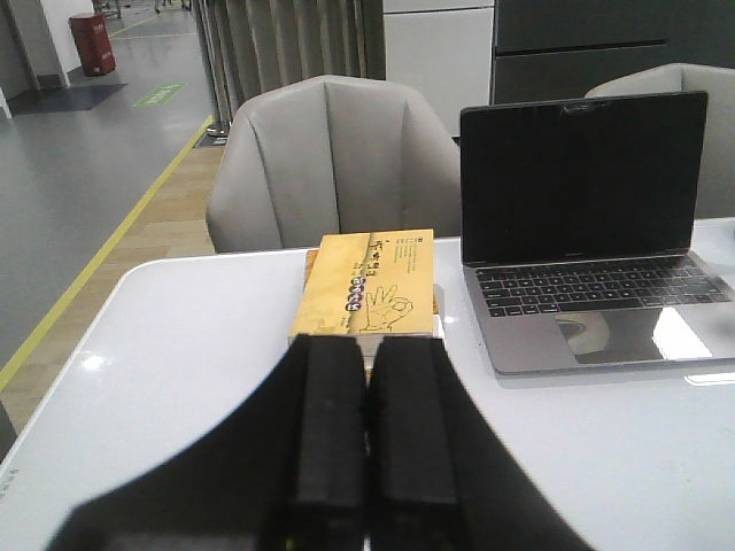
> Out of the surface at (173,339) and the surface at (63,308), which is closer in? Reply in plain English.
Measured from the camera, the closer of the surface at (173,339) and the surface at (63,308) is the surface at (173,339).
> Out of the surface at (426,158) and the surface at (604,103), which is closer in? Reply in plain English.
Measured from the camera, the closer of the surface at (426,158) and the surface at (604,103) is the surface at (604,103).
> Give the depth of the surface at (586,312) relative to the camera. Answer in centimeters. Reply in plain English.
The depth of the surface at (586,312) is 64.6 cm.
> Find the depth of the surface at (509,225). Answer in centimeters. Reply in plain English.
The z-distance from the camera to the surface at (509,225) is 73.5 cm.
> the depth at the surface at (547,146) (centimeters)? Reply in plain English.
The surface at (547,146) is at a depth of 69.9 cm.
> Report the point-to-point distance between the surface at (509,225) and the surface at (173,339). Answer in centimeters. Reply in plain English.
The distance of the surface at (509,225) from the surface at (173,339) is about 44.1 cm.
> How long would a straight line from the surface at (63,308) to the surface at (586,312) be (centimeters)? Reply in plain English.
Taking depth into account, the surface at (63,308) and the surface at (586,312) are 202.3 cm apart.
